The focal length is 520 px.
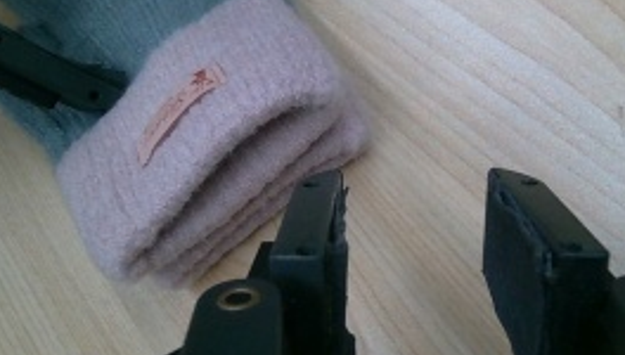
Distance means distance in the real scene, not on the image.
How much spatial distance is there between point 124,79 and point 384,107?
0.279 feet

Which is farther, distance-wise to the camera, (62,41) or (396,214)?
(62,41)

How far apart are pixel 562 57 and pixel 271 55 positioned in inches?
3.46

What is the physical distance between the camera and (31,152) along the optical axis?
0.649 feet

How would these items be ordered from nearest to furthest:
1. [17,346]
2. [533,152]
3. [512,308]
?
[512,308], [533,152], [17,346]

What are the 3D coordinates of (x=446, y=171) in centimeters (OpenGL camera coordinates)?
(4.0, 0.2, -15.0)

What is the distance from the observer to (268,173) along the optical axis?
0.142m

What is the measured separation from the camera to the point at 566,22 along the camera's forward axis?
0.152 m

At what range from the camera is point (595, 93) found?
0.144 metres

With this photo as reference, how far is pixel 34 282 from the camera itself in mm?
181

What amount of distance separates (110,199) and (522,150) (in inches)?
4.49

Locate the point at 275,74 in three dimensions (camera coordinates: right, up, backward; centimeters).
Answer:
(-0.9, 2.6, -13.3)

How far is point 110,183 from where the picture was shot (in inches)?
5.56

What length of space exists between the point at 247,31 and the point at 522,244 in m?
0.098

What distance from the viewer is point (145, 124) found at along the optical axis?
0.469 ft

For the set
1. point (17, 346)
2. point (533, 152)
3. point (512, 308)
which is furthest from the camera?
point (17, 346)

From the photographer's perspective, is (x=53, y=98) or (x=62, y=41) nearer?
(x=53, y=98)

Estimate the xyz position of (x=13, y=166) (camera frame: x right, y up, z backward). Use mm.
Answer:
(-107, 4, -199)

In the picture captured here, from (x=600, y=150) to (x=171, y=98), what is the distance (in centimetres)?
12.0

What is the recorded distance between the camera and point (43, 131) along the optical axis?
0.614 feet

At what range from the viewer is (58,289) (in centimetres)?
17.7

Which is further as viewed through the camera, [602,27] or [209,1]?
[209,1]

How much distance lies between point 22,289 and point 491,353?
15.1 cm
